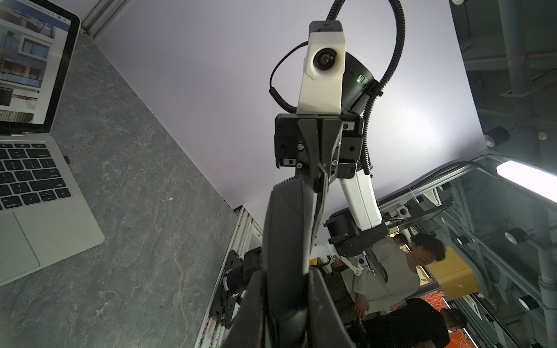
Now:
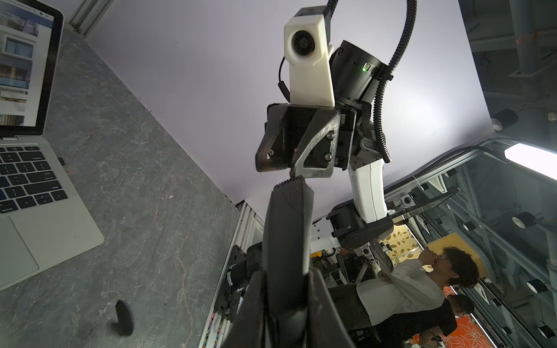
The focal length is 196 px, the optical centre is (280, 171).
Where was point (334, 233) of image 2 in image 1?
[330, 240]
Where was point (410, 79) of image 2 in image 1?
[405, 92]
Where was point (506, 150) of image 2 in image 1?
[498, 167]
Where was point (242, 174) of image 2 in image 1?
[242, 179]
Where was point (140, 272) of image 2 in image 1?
[138, 273]
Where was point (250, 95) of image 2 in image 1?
[253, 103]
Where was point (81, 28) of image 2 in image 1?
[91, 31]
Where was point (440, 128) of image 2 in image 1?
[436, 143]
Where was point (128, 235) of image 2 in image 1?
[128, 235]
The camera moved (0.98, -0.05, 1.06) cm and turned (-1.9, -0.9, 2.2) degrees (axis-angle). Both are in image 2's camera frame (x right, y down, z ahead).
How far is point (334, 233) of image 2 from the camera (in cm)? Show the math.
Match in image 1: (330, 240)
Lens distortion: small
Corrected for the turn = (330, 240) rotated by (1.9, 0.9, -2.2) degrees = (335, 231)
Disparity in y = 231 − 233 = -2 px, too small to triangulate
Depth by eye ≈ 46.0 cm
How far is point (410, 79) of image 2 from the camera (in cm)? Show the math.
Match in image 1: (405, 92)
Lens distortion: small
Corrected for the turn = (405, 92) rotated by (1.9, 0.9, -2.2) degrees = (408, 79)
Disparity in x = 408 − 410 = -2 px, too small to triangulate
Depth by eye ≈ 63.5 cm
